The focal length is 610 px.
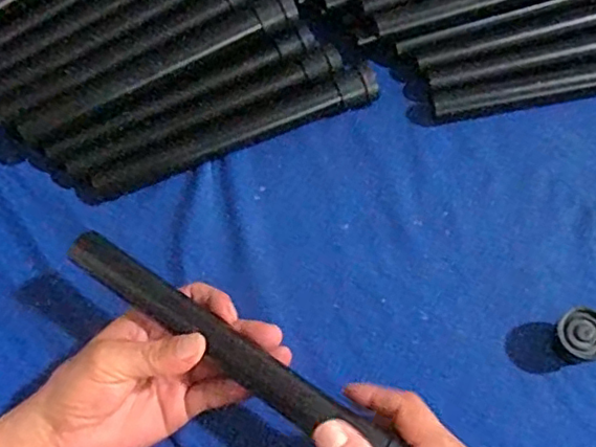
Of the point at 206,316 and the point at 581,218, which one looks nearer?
the point at 206,316

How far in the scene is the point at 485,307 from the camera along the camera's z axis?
1.429ft

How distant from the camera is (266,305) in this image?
17.95 inches

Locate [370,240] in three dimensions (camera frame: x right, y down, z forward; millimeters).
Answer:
(57, 13, 473)

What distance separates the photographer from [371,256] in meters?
0.466

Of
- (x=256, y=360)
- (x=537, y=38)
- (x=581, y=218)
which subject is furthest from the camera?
(x=537, y=38)

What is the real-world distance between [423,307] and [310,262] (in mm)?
93

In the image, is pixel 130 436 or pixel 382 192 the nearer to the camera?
pixel 130 436

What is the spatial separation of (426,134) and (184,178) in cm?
20.5

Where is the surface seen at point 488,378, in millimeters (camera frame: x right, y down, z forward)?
(132, 107, 414)

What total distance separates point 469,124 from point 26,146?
0.371m

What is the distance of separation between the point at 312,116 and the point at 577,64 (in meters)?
0.235

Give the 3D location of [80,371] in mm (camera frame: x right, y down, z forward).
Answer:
(-128, 87, 374)

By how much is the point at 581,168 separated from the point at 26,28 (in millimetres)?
485

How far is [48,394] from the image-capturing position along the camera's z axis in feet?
1.259

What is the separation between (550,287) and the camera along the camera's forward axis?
436 mm

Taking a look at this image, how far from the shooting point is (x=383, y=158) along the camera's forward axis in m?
0.498

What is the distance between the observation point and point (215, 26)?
536 millimetres

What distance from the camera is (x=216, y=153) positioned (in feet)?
1.704

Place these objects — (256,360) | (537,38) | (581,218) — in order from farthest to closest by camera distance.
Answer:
(537,38) → (581,218) → (256,360)

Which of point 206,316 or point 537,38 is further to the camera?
point 537,38

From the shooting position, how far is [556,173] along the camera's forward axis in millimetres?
474

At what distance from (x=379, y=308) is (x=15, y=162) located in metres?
0.327
